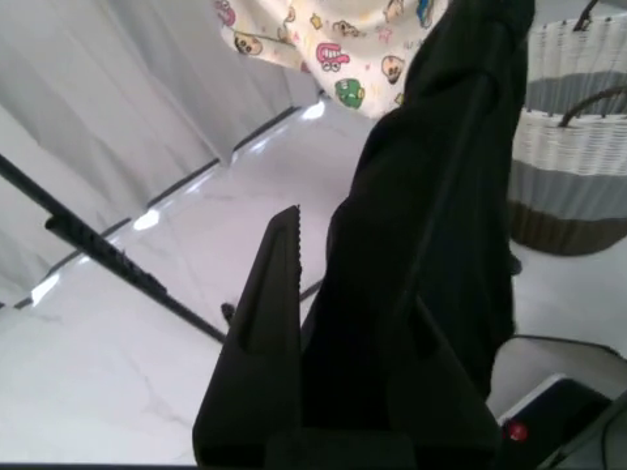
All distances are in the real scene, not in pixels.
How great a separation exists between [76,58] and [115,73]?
119 mm

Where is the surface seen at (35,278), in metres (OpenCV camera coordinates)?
(-1.044, 0.165, 1.521)

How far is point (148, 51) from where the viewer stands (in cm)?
128.1

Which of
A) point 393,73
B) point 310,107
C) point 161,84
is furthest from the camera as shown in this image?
point 310,107

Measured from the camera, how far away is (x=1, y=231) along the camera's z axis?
54.70 inches

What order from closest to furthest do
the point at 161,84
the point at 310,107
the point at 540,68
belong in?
the point at 540,68, the point at 161,84, the point at 310,107

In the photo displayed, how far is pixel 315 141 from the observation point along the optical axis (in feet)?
5.23

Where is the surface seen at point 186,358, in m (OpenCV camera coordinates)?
(-0.382, 0.372, 1.251)

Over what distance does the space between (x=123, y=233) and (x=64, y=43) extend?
69.2 cm

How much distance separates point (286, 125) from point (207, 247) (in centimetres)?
58.0

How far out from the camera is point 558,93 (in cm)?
108.0

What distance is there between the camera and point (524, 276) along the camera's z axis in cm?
111.6

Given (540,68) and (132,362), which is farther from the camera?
(132,362)

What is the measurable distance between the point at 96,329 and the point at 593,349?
54.33 inches

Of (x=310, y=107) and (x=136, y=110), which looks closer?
(x=136, y=110)

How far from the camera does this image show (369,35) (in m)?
0.63

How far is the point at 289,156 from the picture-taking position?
1.59m

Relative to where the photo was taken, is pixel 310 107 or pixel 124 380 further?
pixel 310 107

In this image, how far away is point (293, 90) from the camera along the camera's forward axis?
64.19 inches

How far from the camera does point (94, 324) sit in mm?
1401

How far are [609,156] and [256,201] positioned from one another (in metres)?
1.02

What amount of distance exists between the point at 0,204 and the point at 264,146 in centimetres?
93.5

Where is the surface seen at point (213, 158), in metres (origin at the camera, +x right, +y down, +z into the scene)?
(-0.389, -0.298, 1.635)
